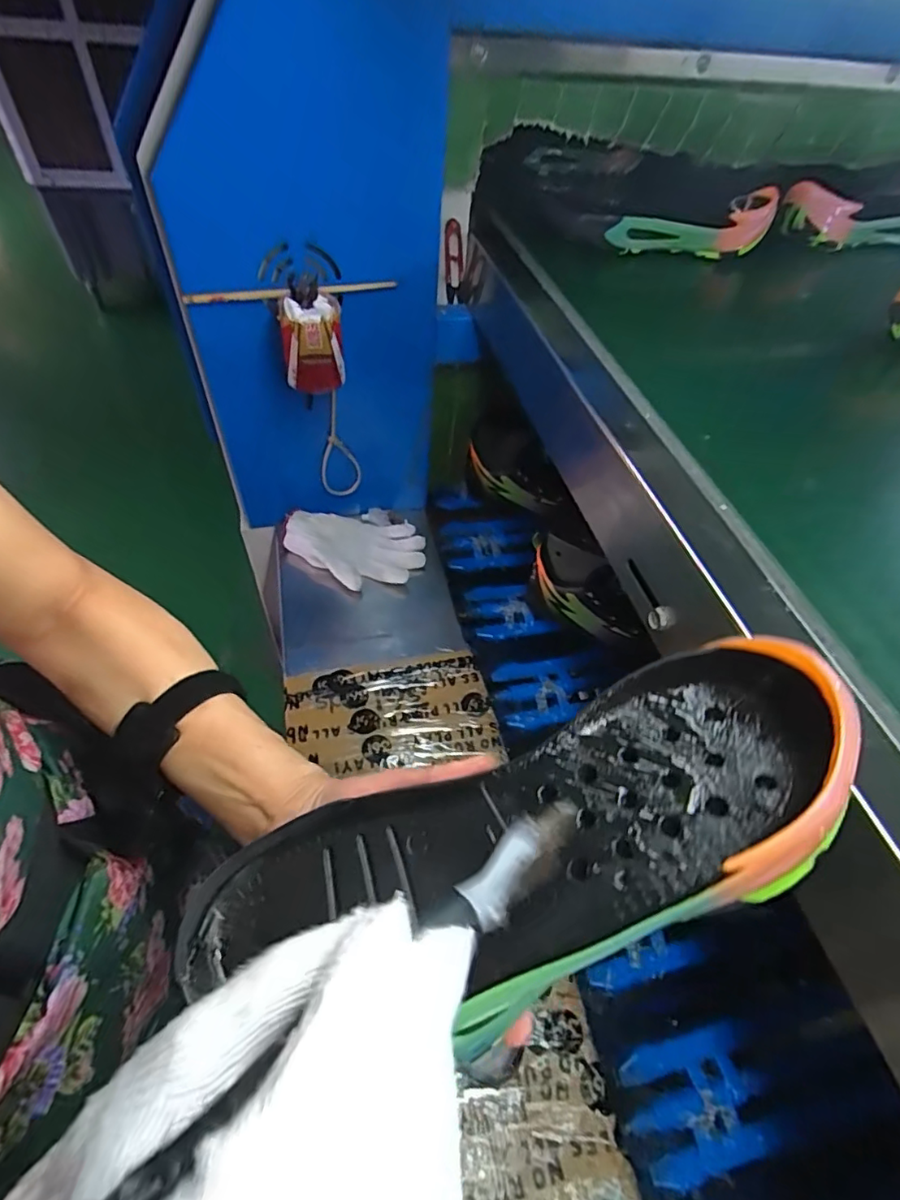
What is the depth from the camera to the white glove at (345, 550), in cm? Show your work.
Opposite edges: (282, 545), (425, 542)
True span across the view ~ 20.7 cm
Span in the image = sqrt((425 - 282)**2 + (545 - 542)**2) = 143 px
Focal length ~ 560 px
Depth = focal length * true span / span in the image = 560 * 20.7 / 143 = 81.1 cm
